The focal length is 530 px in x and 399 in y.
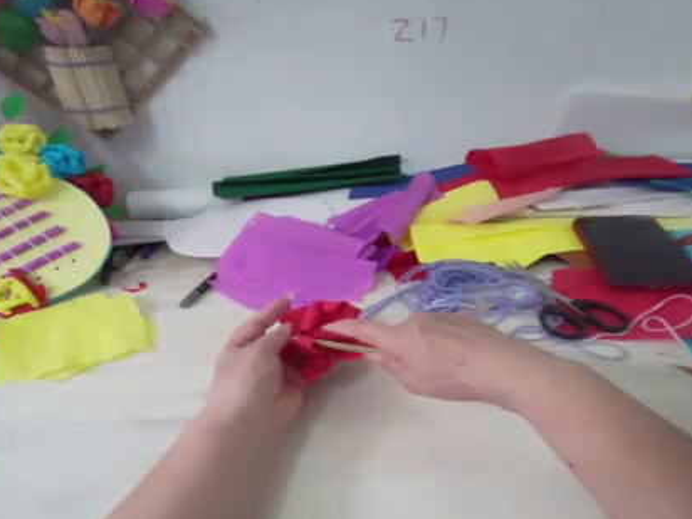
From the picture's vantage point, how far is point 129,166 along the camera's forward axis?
78.3cm

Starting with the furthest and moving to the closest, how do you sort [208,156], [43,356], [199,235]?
[208,156], [199,235], [43,356]

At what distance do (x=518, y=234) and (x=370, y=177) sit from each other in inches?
10.18

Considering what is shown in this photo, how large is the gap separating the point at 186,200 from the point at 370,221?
0.285 m

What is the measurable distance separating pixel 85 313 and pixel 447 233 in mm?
389

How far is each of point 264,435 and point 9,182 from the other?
1.536 feet

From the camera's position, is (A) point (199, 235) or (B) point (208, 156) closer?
(A) point (199, 235)

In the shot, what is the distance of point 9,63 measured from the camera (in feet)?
2.254

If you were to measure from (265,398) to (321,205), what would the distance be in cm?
43.2

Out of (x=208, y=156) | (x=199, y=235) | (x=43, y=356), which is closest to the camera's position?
(x=43, y=356)

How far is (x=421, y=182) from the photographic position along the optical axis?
24.84 inches

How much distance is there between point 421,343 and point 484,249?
0.302 metres

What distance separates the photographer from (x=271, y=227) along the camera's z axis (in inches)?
22.92

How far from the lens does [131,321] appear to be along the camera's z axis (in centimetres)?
49.6

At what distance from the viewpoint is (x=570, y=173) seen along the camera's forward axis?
2.175 ft

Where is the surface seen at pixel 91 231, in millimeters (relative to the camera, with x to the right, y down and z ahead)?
(-281, -40, 581)

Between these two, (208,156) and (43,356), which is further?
(208,156)

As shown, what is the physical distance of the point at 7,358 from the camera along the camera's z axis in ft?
1.416

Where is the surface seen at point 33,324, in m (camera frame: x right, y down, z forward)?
(-0.299, 0.081, 0.479)

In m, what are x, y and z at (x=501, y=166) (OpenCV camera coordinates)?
(0.175, -0.135, 0.649)

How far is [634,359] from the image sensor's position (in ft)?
1.343

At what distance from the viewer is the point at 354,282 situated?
1.757 feet
